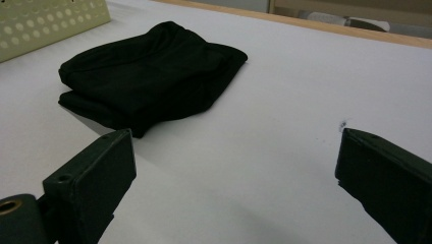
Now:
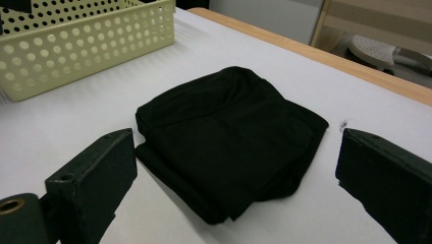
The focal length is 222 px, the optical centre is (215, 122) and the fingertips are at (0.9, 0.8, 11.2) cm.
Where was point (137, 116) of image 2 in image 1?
[60, 70]
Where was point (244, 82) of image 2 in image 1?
[167, 33]
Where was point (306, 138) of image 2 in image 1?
[216, 61]
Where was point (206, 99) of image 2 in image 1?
[129, 49]
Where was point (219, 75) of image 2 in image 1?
[147, 32]
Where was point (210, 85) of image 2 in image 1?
[135, 40]
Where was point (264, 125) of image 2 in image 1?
[181, 60]
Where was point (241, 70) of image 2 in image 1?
[165, 24]
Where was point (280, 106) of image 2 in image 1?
[198, 44]
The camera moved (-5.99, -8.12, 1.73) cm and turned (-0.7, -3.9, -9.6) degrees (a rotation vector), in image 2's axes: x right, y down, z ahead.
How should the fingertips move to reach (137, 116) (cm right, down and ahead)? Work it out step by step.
Same point in image 1: (60, 70)
Lens distortion: small
Without the rotation = (60, 70) rotated by (0.7, 3.9, 9.6) degrees = (91, 46)
Parallax in y = 46 − 116 = -70 px
Pixels from centre = 46 − 122 = -76 px
Depth = (focal length × move down − pixels from centre × move ahead) ÷ parallax = (222 × (-8.12) − (-76) × 1.73) ÷ (-70) = (-1802.64 − (-131.48)) ÷ (-70) = -1671.16 ÷ (-70) = 23.9 cm
Right of the camera = (x − centre x) × depth ÷ focal length = (137 − 215) × 23.9 ÷ 222 = -8.4 cm
Down from the camera = (y − centre y) × depth ÷ focal length = (116 − 122) × 23.9 ÷ 222 = -0.6 cm
From the fingertips = (right, down, depth) − fingertips = (-8.4, -0.6, 23.9) − (0.9, 0.8, 11.2) = (-9.3, -1.4, 12.7) cm
Would closing now pinch that exact spot? no
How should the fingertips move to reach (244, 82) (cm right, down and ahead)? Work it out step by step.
Same point in image 1: (167, 33)
Lens distortion: small
Without the rotation = (167, 33) rotated by (0.7, 3.9, 9.6) degrees = (198, 25)
Parallax in y = 25 − 82 = -57 px
Pixels from centre = 25 − 122 = -97 px
Depth = (focal length × move down − pixels from centre × move ahead) ÷ parallax = (222 × (-8.12) − (-97) × 1.73) ÷ (-57) = (-1802.64 − (-167.81)) ÷ (-57) = -1634.83 ÷ (-57) = 28.7 cm
Right of the camera = (x − centre x) × depth ÷ focal length = (244 − 215) × 28.7 ÷ 222 = 3.7 cm
Down from the camera = (y − centre y) × depth ÷ focal length = (82 − 122) × 28.7 ÷ 222 = -5.2 cm
From the fingertips = (right, down, depth) − fingertips = (3.7, -5.2, 28.7) − (0.9, 0.8, 11.2) = (2.8, -6.0, 17.5) cm
Would closing now pinch that exact spot? no
